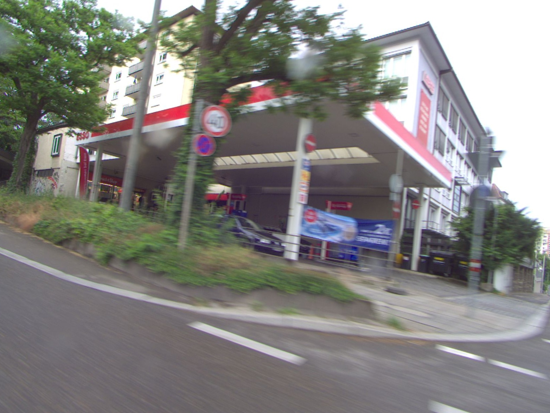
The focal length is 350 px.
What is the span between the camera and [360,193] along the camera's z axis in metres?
26.3

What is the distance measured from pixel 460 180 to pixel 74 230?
121ft

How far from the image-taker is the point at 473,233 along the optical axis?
1911 centimetres

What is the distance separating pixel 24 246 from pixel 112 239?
279cm

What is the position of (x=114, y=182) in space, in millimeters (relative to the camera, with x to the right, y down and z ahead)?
(-16015, -2281, 33987)

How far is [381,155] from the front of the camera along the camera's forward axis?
17.9 m

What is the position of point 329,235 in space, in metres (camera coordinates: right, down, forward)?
(1.81, 0.94, 11.67)

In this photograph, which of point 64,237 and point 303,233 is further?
point 303,233

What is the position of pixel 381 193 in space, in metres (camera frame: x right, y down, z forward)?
(7.63, -0.89, 25.30)

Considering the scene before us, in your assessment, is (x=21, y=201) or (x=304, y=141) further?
(x=21, y=201)

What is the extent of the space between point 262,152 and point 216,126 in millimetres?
13118

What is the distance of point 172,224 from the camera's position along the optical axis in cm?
768

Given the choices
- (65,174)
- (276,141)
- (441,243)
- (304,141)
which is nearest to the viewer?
(304,141)

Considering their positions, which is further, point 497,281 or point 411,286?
point 497,281

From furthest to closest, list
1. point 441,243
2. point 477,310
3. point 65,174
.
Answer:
point 65,174 → point 441,243 → point 477,310

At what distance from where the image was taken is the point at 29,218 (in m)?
11.5

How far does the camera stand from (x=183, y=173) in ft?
25.4

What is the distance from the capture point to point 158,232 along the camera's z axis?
824 cm

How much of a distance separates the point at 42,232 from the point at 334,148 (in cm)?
1281

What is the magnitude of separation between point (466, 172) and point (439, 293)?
111 feet

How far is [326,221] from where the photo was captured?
11.7 meters

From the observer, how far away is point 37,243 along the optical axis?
369 inches

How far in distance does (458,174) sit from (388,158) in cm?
2311
